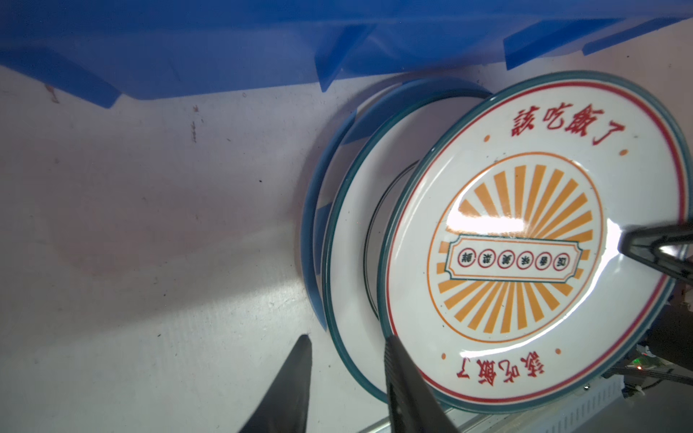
how far do I still have to push forward to be even with the blue-white striped plate at (x=311, y=224)
[cm] Roughly is fine. Return JSON. -> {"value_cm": 6}
how far do I still have to push forward to be even with the green-rimmed plate at (x=352, y=240)
[cm] Roughly is fine. Return JSON. -> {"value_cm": 6}
lateral/vertical alignment correction for the blue-white striped plate at (x=311, y=224)
[cm] Roughly is fine. Return JSON. Count right and up as positive. -> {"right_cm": -2, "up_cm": 2}
So if I just push forward from here, do I pass within 2.3 cm of the green-rimmed plate at (x=352, y=240)? Return JSON. -> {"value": true}
